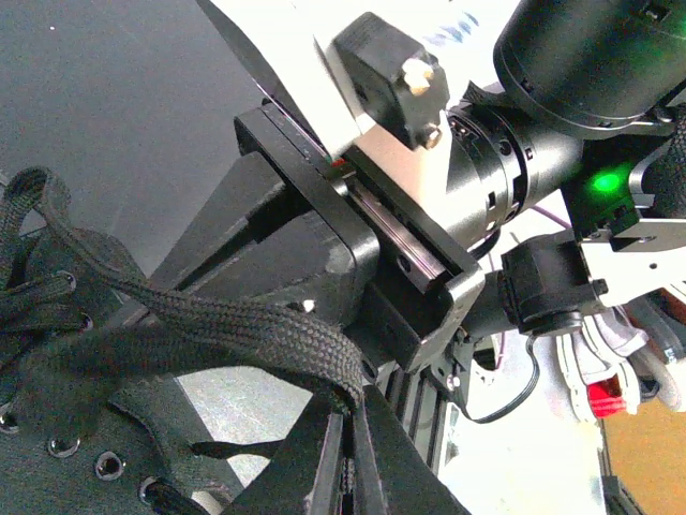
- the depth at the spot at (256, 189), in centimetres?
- 12.5 cm
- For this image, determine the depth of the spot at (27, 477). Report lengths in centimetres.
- 12.4 cm
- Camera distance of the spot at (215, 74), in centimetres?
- 30.8 cm
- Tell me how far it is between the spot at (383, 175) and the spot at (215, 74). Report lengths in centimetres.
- 24.2 cm
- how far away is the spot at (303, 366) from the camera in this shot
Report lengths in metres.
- 0.081 m
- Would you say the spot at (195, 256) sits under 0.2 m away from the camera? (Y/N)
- Y
